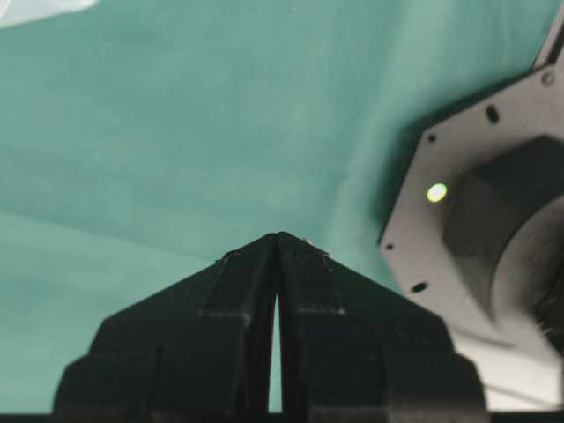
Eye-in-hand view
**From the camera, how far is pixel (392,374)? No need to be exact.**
Around 8 centimeters.

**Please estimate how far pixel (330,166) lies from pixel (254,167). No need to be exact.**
~5 centimeters

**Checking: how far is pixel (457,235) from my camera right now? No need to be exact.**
The depth is 38 centimeters.

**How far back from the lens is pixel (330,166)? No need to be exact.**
Its depth is about 40 centimeters.

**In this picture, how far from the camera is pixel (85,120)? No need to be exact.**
About 38 centimeters.

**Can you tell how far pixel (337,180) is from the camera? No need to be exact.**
Looks like 40 centimeters.

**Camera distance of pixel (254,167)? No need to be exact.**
That's 40 centimeters.

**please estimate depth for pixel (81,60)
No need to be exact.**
Roughly 36 centimeters.

